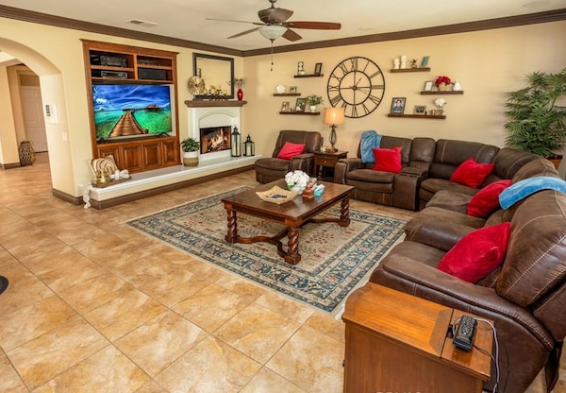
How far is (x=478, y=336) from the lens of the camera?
52.9 inches

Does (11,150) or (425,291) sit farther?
(11,150)

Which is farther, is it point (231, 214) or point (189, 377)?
point (231, 214)

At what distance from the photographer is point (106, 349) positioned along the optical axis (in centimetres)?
225

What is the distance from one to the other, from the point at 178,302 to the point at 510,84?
5.22 metres

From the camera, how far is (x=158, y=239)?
397 centimetres

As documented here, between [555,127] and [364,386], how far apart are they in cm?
468

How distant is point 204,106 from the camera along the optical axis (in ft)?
22.6

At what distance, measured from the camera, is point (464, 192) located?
14.3 feet

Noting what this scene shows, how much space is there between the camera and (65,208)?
5.09m

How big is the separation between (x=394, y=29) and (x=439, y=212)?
3.53 meters

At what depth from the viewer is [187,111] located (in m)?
6.71

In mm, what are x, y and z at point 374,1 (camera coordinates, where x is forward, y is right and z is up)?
(3868, 1047, 2241)

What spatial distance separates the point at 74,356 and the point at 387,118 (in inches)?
217

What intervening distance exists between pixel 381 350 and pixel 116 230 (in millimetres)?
3780

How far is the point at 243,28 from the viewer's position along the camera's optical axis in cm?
536

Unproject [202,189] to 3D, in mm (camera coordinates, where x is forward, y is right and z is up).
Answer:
(6191, -1487, 130)

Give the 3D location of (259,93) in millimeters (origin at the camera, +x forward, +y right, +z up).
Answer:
(7613, -525, 2339)

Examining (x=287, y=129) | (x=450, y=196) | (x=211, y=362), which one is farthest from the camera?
(x=287, y=129)

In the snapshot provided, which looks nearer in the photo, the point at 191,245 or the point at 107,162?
the point at 191,245

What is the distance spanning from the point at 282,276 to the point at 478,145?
12.0 feet

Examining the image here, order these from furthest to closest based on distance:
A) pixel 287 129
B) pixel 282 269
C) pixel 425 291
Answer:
pixel 287 129 > pixel 282 269 > pixel 425 291

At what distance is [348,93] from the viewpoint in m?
6.32
